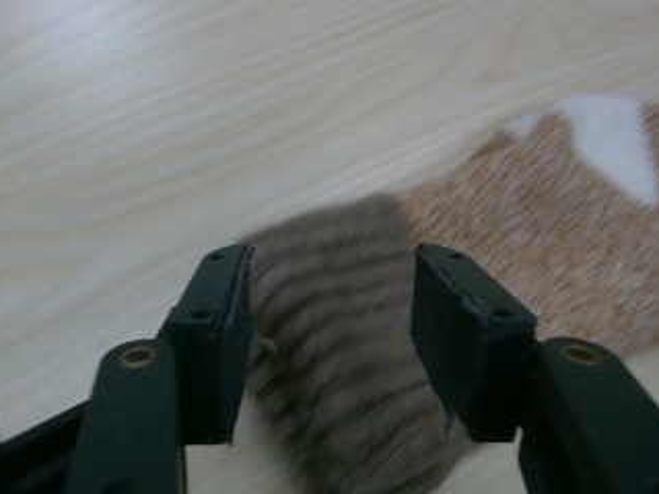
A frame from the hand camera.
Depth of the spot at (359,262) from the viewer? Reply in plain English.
From the viewpoint of this photo, the spot at (359,262) is 17.6 centimetres away.
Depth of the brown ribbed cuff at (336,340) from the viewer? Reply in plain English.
From the viewpoint of this photo, the brown ribbed cuff at (336,340) is 16.1 centimetres away.
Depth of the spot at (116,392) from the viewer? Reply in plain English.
From the viewpoint of this photo, the spot at (116,392) is 6.0 centimetres away.
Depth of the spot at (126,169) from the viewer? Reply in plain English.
From the viewpoint of this photo, the spot at (126,169) is 18.1 centimetres away.
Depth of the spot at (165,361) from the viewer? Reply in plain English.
From the viewpoint of this photo, the spot at (165,361) is 6.7 centimetres away.
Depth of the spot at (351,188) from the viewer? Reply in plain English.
From the viewpoint of this photo, the spot at (351,188) is 19.1 centimetres away.
